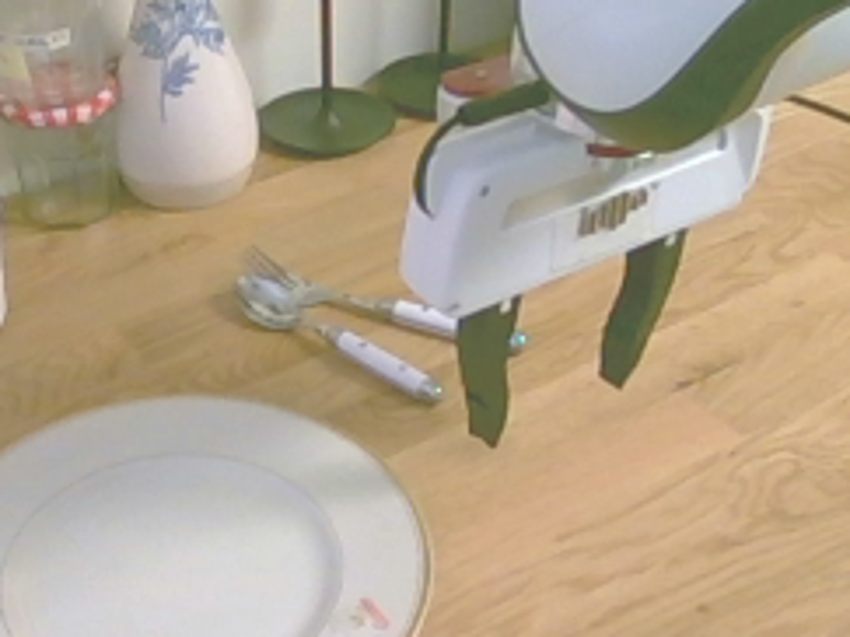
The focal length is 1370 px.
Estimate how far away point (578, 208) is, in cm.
61.3
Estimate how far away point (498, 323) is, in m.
0.635
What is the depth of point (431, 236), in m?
0.585
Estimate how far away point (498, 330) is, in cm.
63.8
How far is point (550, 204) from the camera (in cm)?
60.5
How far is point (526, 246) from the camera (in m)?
0.606
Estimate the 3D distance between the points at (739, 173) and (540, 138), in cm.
13.9
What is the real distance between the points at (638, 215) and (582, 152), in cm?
6.2
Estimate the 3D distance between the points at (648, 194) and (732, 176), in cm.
5.8
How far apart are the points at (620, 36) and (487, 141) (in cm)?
15.4
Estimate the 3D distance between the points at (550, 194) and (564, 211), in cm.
1.3
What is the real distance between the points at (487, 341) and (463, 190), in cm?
10.0
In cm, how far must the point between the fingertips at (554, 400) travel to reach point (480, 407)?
5.1
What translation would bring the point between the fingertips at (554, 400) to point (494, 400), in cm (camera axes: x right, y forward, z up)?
-3.8, -4.6, 0.2
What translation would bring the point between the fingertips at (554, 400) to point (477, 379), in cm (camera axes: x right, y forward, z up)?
-4.5, -4.0, 1.2
